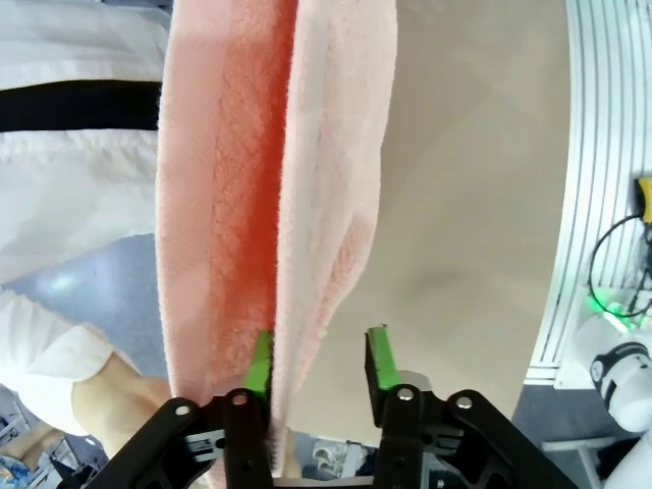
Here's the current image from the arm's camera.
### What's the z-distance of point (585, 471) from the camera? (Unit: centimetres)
135.2 cm

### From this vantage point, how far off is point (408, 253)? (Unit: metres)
0.519 m

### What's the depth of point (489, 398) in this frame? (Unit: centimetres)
55.7 cm

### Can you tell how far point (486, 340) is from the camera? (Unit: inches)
20.8 in

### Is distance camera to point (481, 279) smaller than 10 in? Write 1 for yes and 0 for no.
0

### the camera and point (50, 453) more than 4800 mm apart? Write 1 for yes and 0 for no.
0

